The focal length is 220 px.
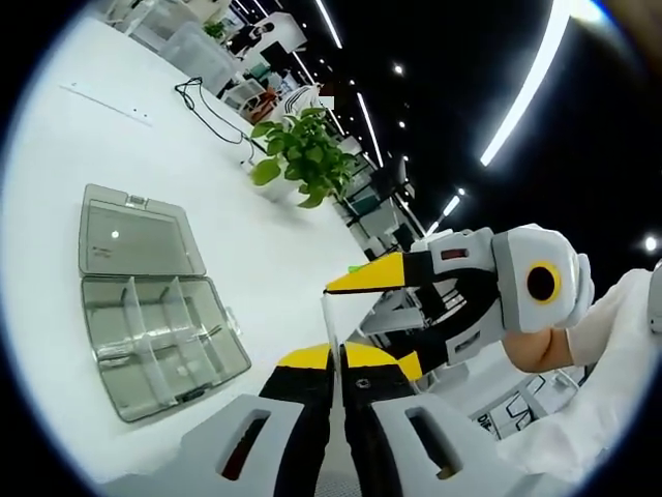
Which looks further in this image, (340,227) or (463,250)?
(340,227)

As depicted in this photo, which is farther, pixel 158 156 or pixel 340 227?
pixel 340 227

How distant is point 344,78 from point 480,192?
13.038 ft

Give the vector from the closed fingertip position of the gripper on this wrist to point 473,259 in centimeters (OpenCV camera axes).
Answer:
(9.4, -5.0, 1.7)

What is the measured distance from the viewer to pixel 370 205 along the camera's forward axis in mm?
2075

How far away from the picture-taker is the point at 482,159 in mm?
2235

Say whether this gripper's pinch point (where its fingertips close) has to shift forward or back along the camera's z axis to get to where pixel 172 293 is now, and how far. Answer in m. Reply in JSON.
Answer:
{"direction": "forward", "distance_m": 0.066}

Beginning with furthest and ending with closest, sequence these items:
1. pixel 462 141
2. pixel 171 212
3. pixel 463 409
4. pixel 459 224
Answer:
1. pixel 459 224
2. pixel 462 141
3. pixel 463 409
4. pixel 171 212

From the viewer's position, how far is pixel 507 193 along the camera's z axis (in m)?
2.654

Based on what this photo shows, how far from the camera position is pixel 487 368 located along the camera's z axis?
5.213 ft

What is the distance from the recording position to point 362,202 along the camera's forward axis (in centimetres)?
209.2

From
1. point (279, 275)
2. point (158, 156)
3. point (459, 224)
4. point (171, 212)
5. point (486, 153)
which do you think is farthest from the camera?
point (459, 224)

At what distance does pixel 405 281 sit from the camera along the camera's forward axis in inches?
4.83

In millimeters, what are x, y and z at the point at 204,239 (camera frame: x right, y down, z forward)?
(-211, -12, 304)

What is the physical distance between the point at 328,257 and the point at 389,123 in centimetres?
467.5

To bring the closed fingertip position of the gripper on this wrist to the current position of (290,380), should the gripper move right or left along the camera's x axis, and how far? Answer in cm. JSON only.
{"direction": "left", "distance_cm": 2.1}

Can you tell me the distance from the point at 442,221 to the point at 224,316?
568.2 cm

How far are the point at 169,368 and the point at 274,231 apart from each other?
0.447 metres

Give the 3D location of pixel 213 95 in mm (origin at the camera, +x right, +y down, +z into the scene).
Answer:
(-585, -724, 730)

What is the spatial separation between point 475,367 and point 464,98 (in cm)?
350.1

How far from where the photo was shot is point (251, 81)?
1852 mm

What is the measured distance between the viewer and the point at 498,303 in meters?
0.126

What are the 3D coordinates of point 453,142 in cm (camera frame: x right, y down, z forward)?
(207.2, -184.8, 311.3)

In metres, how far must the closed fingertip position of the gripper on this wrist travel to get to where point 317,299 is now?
0.436

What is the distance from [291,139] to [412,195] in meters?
5.446

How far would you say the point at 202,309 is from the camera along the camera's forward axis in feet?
0.706

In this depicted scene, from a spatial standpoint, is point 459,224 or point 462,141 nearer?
point 462,141
